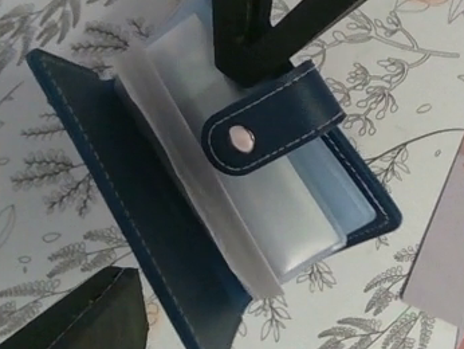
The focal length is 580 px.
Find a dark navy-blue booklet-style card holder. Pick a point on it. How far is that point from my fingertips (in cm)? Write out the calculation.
Where the fingertips would meet: at (309, 299), depth ≈ 9.5 cm
Dark navy-blue booklet-style card holder: at (223, 248), depth ≈ 19.4 cm
Forward = object depth - fingertip depth = 19.4 - 9.5 = 9.9 cm
Right of the fingertips ≈ -2.7 cm
Down from the fingertips ≈ 1.9 cm
Total distance = √(forward² + right² + down²) = √(9.9² + (-2.7)² + 1.9²) = 10.4 cm
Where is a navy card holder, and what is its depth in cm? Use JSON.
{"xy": [286, 110], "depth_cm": 17.5}
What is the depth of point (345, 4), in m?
0.153
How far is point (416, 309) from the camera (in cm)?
23.5
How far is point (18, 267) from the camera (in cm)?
22.9
